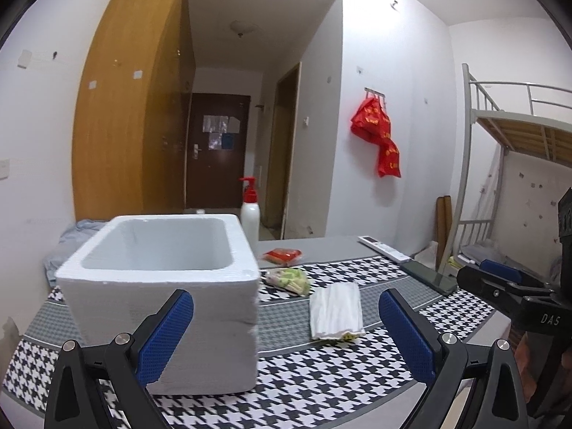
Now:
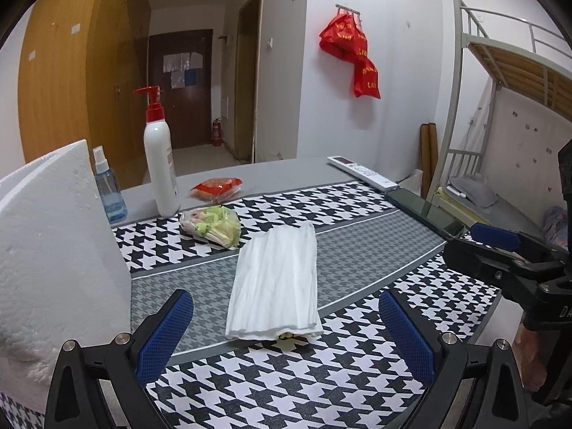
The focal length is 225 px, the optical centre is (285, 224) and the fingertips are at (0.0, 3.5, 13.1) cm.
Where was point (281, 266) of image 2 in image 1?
[342, 302]
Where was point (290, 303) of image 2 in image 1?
[348, 319]
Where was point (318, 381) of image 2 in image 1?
[362, 362]
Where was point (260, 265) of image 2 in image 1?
[327, 303]
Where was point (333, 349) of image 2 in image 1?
[369, 348]
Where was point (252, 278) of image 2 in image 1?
[323, 309]
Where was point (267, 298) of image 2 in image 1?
[335, 317]
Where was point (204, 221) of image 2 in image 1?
[285, 276]
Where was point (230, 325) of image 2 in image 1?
[315, 331]
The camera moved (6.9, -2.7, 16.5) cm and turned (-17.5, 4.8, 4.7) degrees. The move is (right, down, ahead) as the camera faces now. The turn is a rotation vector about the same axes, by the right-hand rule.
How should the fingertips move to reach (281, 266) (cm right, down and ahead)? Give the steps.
Match in image 1: (342, 302)
Lens distortion: too large to triangulate
Depth by eye ~ 20.1 cm
Right of the camera = (x - centre x) * depth / focal length = (281 - 285) * 20.1 / 225 = -0.4 cm
Down from the camera = (y - centre y) * depth / focal length = (266 - 224) * 20.1 / 225 = 3.8 cm
Offset = (right, down, depth) - fingertips = (-0.4, 3.8, 20.1) - (0.0, 3.5, 13.1) = (-0.4, 0.3, 7.0) cm
Between the fingers? no
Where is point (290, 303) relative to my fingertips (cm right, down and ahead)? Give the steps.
Match in image 1: (348, 319)
Lens distortion: too large to triangulate
Depth by eye ~ 16.9 cm
Right of the camera ~ 0.4 cm
Down from the camera ~ 6.2 cm
Offset = (right, down, depth) - fingertips = (0.4, 6.2, 16.9) - (0.0, 3.5, 13.1) = (0.4, 2.7, 3.8) cm
Between the fingers? no
